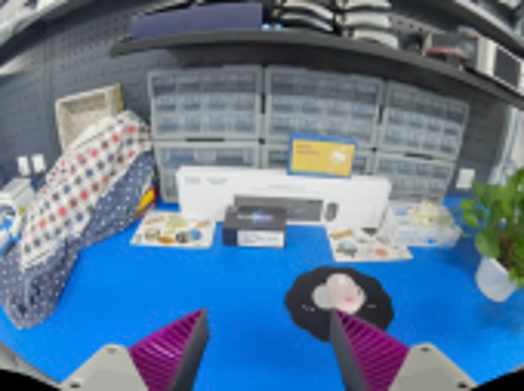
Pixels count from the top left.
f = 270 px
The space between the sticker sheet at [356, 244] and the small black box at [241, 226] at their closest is 11 cm.
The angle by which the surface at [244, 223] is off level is 8°.
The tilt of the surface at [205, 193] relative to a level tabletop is 89°.
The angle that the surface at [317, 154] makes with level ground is 89°.
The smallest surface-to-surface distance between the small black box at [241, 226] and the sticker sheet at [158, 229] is 4 cm.
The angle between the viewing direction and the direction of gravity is 60°.
